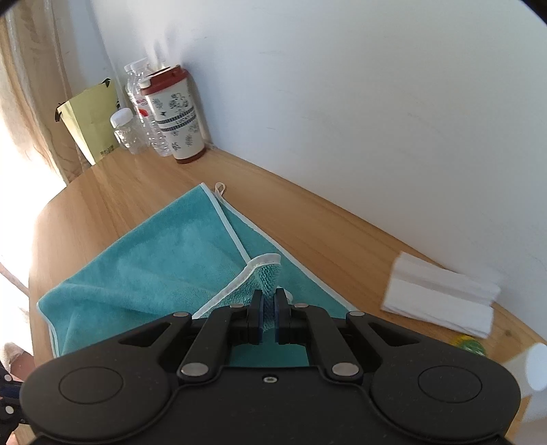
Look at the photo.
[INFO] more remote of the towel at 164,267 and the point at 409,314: towel at 164,267
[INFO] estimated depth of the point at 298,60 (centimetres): 20.2
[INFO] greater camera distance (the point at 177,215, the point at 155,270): point at 177,215
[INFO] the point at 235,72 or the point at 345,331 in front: point at 345,331
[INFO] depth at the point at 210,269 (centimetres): 28.0
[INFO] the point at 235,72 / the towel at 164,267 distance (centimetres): 26.6
